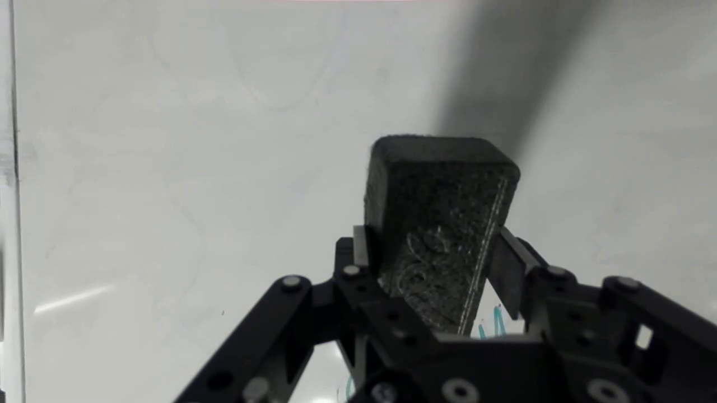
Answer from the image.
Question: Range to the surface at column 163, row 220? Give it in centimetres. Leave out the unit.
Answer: 28.8

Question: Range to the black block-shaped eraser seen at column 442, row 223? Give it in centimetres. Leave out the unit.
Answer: 14.5

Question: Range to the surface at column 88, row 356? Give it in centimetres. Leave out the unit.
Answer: 29.9

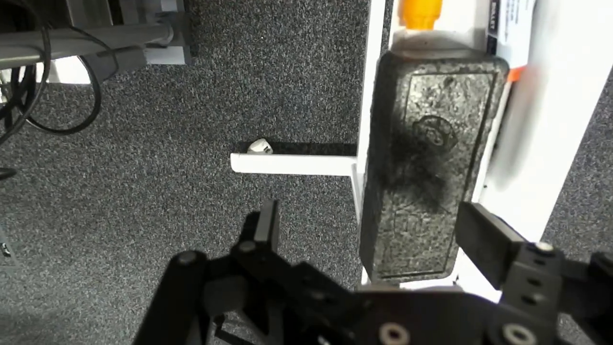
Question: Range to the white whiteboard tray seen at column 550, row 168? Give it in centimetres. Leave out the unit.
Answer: 16.7

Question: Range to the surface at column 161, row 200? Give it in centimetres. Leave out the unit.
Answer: 116.0

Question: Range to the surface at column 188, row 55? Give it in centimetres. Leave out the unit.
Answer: 87.6

